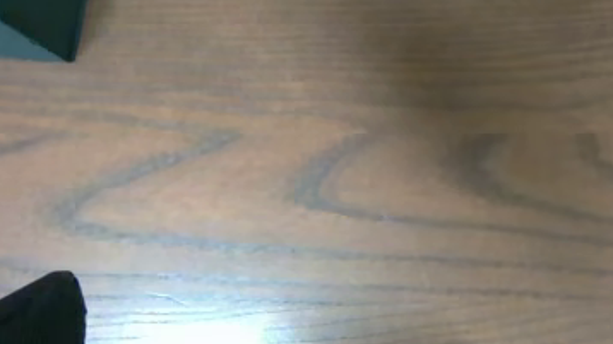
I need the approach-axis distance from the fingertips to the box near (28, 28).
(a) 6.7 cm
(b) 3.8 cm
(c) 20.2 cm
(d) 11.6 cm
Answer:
c
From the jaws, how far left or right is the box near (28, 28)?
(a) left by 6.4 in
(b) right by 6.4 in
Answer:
a
